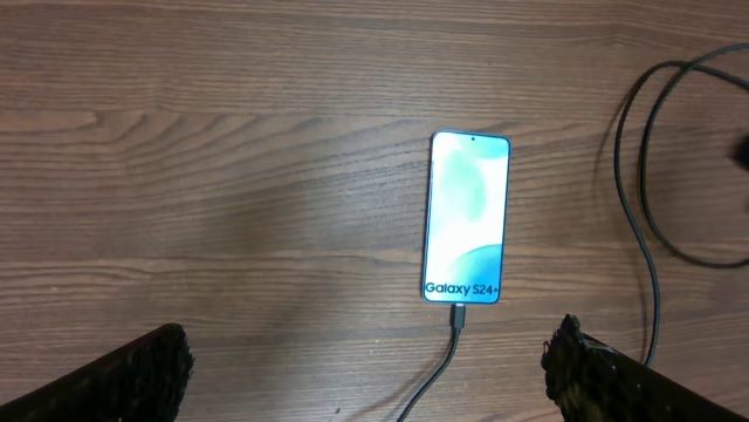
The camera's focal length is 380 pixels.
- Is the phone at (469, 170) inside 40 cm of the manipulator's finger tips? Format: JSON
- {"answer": true}
